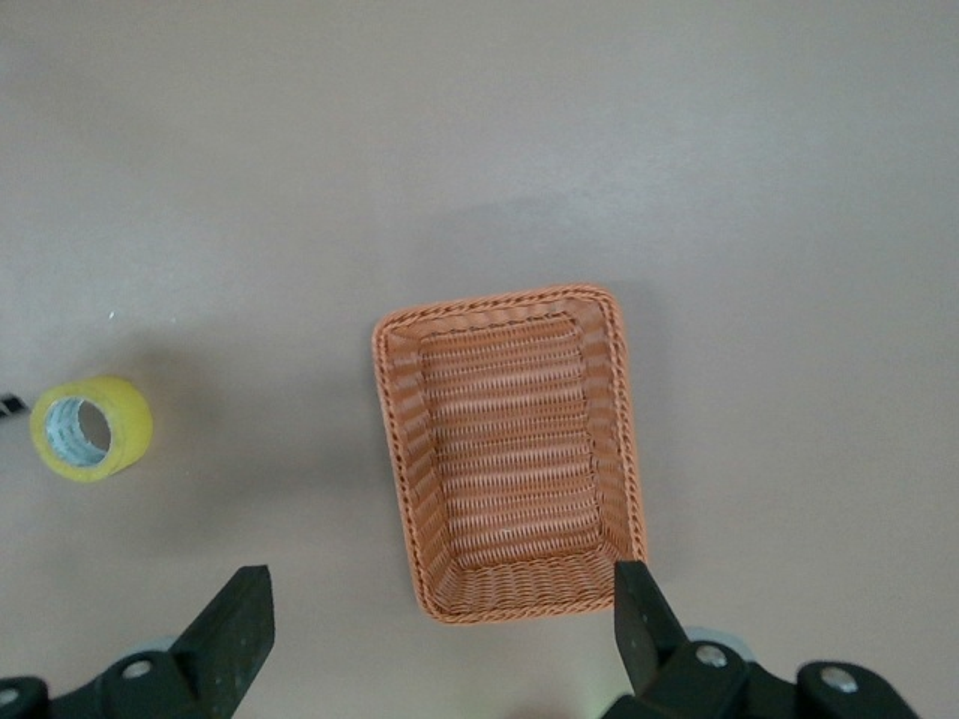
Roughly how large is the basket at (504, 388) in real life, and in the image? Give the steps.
Physical size: about 33.2 cm
Endpoints: (491, 296), (537, 615)
Apparent size = sqrt((537 - 491)^2 + (615 - 296)^2) = 322 px
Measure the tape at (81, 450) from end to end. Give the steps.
Physical size: about 10.6 cm
Endpoints: (77, 383), (107, 475)
Apparent size = sqrt((107 - 77)^2 + (475 - 383)^2) = 97 px
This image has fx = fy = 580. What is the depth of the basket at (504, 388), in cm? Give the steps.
Depth = focal length * physical size / apparent size = 580 * 33.2 / 322 = 59.8 cm
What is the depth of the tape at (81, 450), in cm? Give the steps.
Depth = focal length * physical size / apparent size = 580 * 10.6 / 97 = 63.4 cm
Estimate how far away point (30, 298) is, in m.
0.654
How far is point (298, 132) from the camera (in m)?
0.605
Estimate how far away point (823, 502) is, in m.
0.634
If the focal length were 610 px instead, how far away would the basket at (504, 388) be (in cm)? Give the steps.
Depth = focal length * physical size / apparent size = 610 * 33.2 / 322 = 62.9 cm
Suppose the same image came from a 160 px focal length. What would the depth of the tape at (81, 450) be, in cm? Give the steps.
Depth = focal length * physical size / apparent size = 160 * 10.6 / 97 = 17.5 cm
